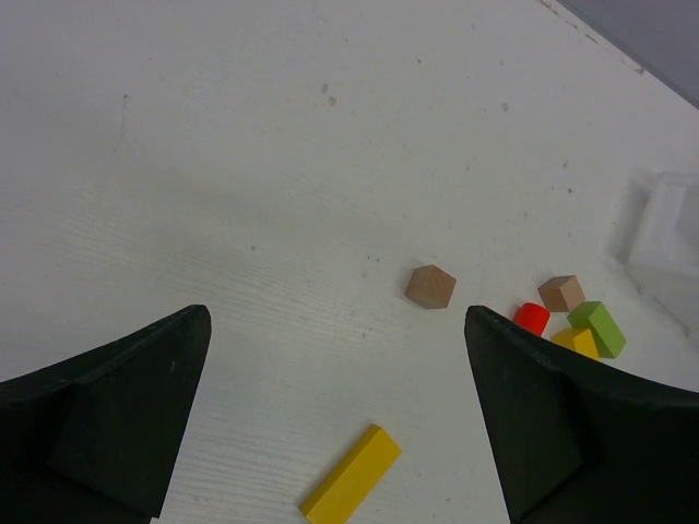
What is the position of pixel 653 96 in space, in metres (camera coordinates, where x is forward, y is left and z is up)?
(0.519, -0.367, 0.208)

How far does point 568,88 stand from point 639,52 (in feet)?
0.46

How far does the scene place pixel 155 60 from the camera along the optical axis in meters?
0.28

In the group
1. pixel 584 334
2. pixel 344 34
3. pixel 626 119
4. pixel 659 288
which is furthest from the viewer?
pixel 626 119

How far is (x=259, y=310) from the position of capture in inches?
11.21

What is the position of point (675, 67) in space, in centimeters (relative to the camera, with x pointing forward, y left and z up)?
(51.1, -38.7, 24.1)

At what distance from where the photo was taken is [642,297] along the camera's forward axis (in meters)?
0.46

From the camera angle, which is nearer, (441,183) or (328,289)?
(328,289)

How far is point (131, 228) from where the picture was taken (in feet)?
0.85

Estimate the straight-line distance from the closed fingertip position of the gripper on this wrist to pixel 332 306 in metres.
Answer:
0.16

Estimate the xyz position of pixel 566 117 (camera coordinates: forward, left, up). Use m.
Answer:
(0.444, -0.221, 0.156)

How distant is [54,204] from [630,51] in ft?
2.00

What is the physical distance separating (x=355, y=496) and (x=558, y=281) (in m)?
0.25

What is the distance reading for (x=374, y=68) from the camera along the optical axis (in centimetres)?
35.1

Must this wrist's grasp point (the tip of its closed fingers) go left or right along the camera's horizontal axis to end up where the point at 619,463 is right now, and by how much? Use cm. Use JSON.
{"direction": "right", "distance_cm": 4.8}

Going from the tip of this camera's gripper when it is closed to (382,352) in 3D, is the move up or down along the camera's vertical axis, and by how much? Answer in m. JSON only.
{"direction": "down", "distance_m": 0.040}

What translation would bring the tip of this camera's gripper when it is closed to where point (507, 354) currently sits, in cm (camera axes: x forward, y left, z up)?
(-3.8, -4.7, 0.1)

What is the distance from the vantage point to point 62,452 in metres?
0.07

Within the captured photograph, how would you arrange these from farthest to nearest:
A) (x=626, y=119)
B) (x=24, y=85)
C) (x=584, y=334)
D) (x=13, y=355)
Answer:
(x=626, y=119)
(x=584, y=334)
(x=24, y=85)
(x=13, y=355)

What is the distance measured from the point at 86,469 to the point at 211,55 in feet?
0.95

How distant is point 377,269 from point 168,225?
14.9 cm

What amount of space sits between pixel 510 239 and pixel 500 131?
0.341ft

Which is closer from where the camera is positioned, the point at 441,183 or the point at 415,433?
the point at 415,433

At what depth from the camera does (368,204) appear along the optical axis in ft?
1.08

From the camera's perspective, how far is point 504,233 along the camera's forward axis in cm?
38.4

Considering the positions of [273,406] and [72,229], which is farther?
[273,406]

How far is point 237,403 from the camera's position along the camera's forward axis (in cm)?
27.1
